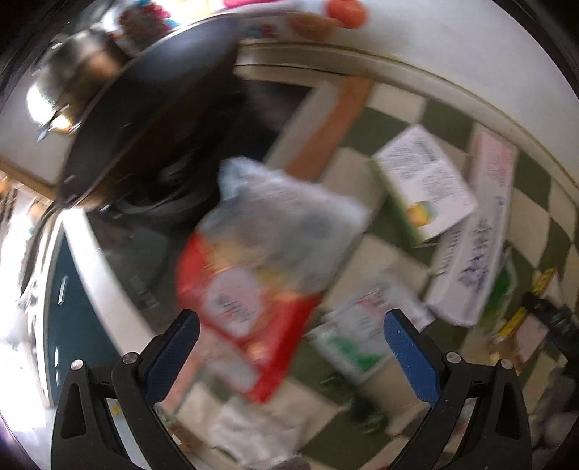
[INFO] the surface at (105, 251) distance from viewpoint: 30.7 cm
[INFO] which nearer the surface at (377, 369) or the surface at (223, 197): the surface at (377, 369)
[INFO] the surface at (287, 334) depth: 19.3 cm
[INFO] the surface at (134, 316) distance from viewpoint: 25.8 cm
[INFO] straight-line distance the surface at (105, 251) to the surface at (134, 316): 15.7 cm
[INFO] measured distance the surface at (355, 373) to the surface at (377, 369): 2.2 cm
